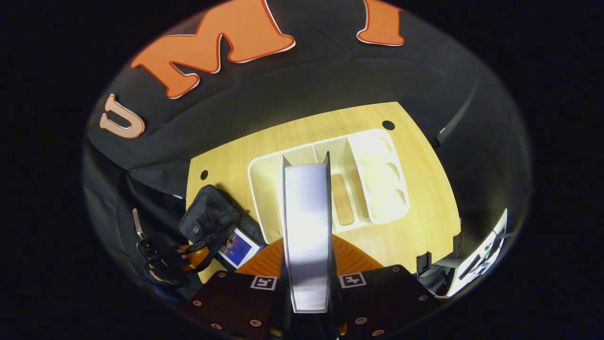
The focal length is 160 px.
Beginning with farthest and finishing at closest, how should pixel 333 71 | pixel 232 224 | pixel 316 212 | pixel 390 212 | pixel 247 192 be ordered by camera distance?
pixel 247 192
pixel 232 224
pixel 333 71
pixel 390 212
pixel 316 212

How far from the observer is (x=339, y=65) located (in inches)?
11.98

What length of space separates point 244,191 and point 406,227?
57.6 cm

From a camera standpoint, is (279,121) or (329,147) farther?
(279,121)

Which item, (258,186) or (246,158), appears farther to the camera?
(246,158)

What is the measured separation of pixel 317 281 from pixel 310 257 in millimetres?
29

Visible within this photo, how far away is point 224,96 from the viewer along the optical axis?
344mm

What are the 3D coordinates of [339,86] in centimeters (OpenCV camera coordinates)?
(11.8, -32.1, 40.4)

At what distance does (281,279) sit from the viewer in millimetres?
71

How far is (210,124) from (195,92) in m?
0.193

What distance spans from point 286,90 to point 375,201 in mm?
420

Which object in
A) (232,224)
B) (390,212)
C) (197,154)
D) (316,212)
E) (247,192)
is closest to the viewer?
(316,212)

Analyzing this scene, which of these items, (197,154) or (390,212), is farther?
(197,154)

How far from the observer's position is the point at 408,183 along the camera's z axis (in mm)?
414

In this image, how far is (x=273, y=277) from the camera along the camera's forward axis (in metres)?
0.068

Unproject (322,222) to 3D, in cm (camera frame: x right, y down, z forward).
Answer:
(1.4, 3.8, 10.2)

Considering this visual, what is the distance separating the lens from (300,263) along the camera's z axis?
0.096 metres

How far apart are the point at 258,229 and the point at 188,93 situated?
0.528m

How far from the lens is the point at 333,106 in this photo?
0.536 m

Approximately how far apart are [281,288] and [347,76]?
1.709 feet

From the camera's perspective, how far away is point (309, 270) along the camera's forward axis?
3.69 inches

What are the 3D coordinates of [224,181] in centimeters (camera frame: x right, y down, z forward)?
(-32.3, 3.2, 57.3)

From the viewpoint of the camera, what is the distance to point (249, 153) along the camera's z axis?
595 millimetres
